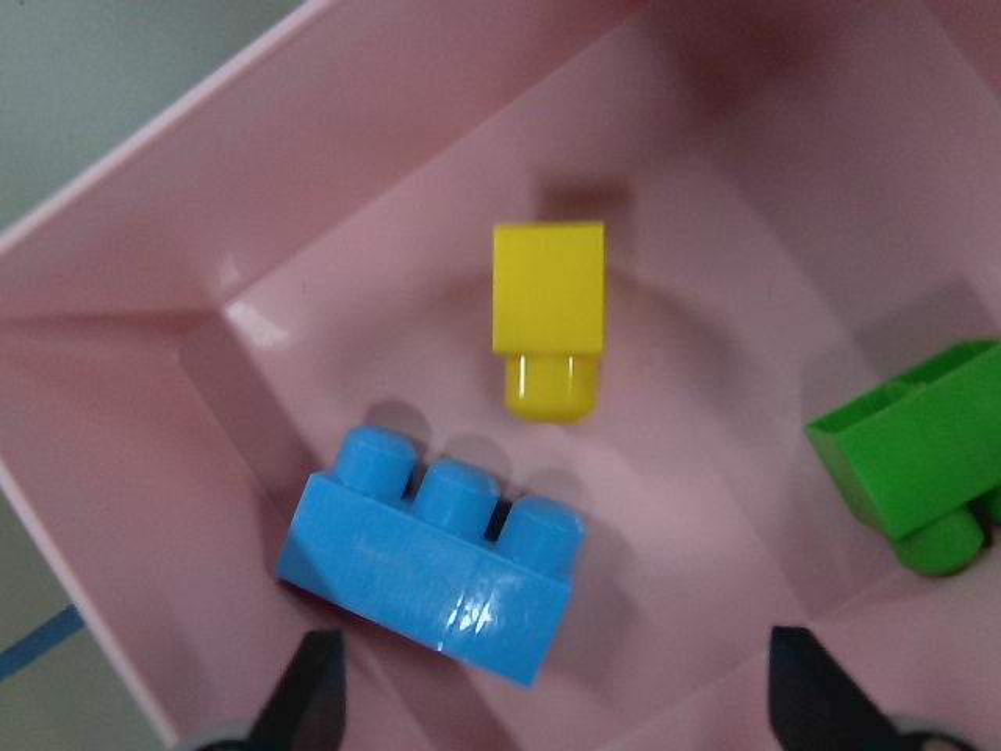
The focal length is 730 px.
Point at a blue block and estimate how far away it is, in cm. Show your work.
Location: (412, 564)
Endpoints: (304, 493), (564, 605)
Size in the image = √((564 - 304)² + (605 - 493)²) = 283 px
Real size ≈ 9.5 cm
Distance from the camera = focal length × real size / size in the image = 730 × 9.5 / 283 = 24.5 cm
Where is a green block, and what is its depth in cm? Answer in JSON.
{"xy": [909, 452], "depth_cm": 22.6}
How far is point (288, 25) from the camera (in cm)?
17.6
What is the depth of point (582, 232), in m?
0.20
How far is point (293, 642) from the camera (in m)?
0.24
